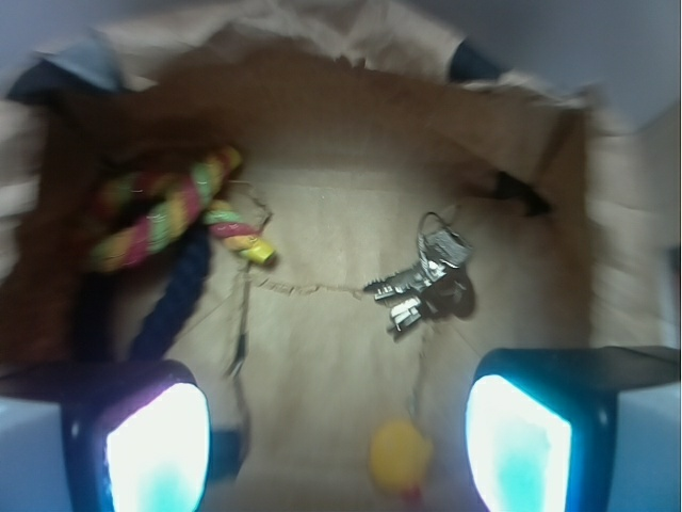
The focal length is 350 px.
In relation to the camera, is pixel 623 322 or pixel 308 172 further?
pixel 308 172

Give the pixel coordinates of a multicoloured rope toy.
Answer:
[160, 214]

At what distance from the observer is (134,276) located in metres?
0.194

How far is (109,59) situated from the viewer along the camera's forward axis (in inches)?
4.34

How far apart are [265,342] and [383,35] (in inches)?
6.03

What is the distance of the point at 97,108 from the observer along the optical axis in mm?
146

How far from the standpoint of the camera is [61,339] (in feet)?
0.573

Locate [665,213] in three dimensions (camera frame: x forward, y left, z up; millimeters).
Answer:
(184, -198, 28)

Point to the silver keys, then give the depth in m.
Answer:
(422,281), 0.202 m

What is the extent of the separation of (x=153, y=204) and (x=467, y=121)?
16.2cm

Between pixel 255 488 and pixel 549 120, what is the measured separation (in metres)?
0.204

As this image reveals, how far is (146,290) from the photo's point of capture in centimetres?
19.3

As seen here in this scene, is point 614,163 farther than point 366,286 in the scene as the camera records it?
No

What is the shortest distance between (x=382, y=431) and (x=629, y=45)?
22.3 centimetres

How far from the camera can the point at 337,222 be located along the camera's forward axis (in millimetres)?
209

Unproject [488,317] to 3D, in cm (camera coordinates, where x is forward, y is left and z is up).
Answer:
(19.7, -9.4, -3.2)

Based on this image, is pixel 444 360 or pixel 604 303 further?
pixel 444 360

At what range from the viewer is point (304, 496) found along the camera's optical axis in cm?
17.3

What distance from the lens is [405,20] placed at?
0.403ft

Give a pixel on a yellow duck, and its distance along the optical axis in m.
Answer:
[400,452], 0.165 m
